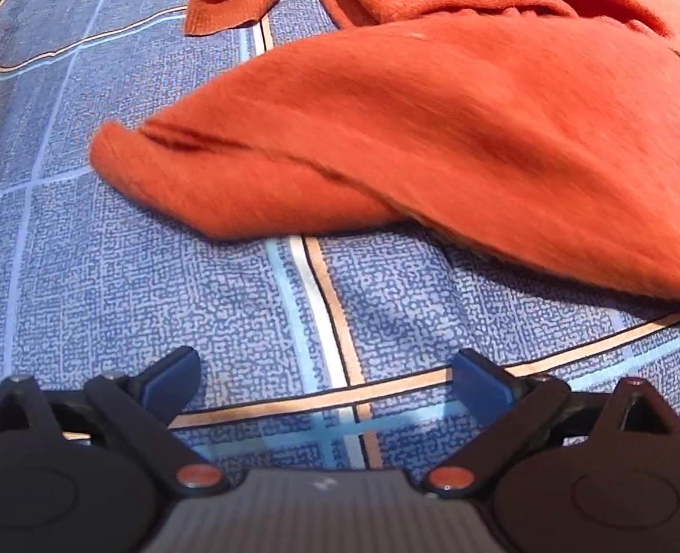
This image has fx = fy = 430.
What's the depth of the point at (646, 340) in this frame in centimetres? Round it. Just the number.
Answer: 16
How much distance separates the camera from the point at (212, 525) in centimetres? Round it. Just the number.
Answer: 5
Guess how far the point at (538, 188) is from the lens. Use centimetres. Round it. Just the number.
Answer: 16
